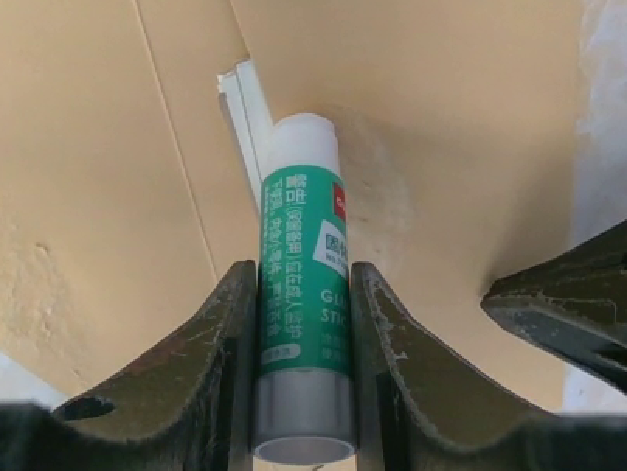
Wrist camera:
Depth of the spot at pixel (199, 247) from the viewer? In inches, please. 7.2 in.
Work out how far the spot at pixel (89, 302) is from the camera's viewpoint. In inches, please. 7.2 in.
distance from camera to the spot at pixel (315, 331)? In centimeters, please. 12.3 cm.
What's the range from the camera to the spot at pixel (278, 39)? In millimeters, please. 157 mm.
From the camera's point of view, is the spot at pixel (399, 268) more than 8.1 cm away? Yes.
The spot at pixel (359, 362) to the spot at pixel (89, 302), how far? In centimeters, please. 9.2 cm.
